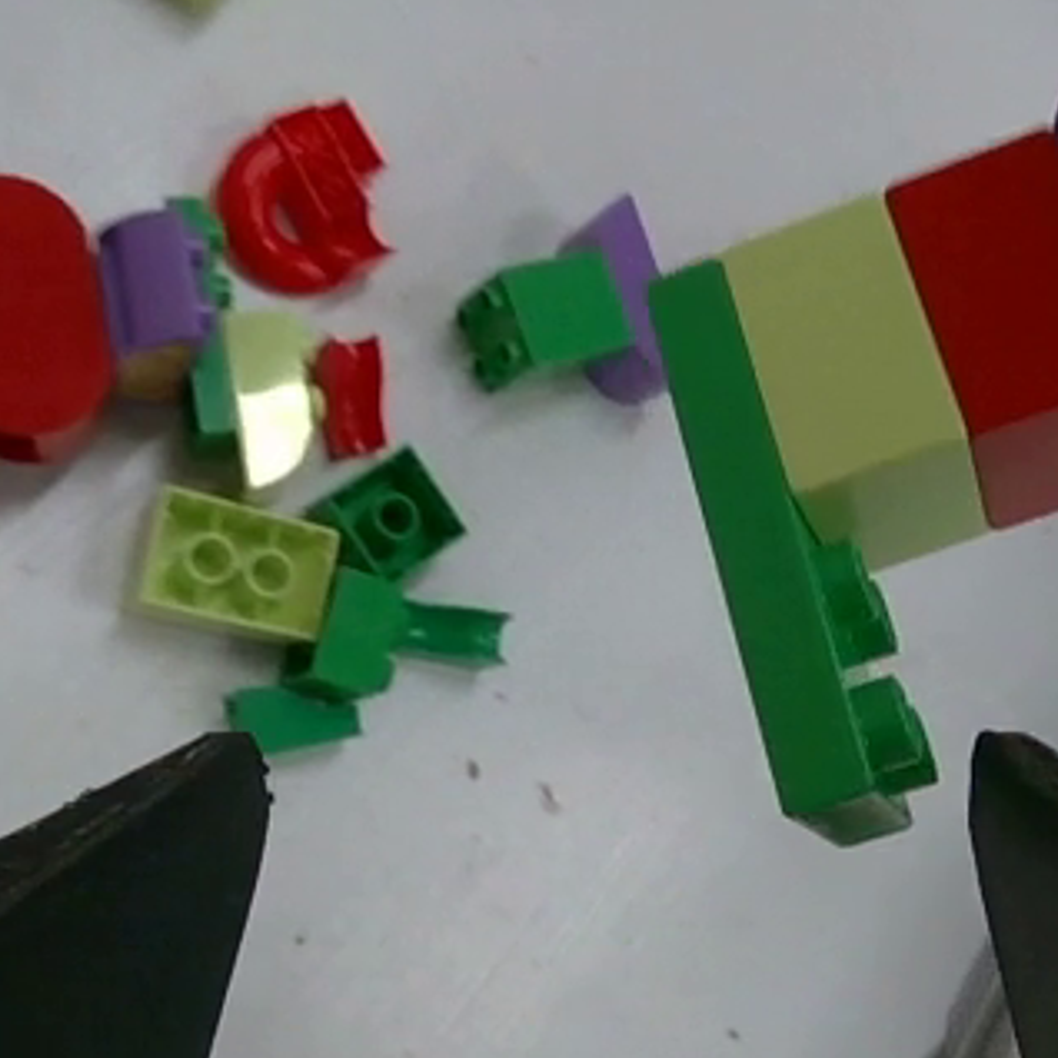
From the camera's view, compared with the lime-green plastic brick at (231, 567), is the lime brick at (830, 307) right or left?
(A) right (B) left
(A)
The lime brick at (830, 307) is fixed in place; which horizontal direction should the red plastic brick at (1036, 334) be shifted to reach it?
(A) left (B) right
(A)
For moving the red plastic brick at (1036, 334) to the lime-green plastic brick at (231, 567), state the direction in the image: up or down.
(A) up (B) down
(B)
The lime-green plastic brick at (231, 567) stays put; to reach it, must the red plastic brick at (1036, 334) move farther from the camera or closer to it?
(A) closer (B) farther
(B)
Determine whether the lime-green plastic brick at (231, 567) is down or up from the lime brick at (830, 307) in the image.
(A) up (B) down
(B)
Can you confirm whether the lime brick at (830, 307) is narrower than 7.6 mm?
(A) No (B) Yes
(A)
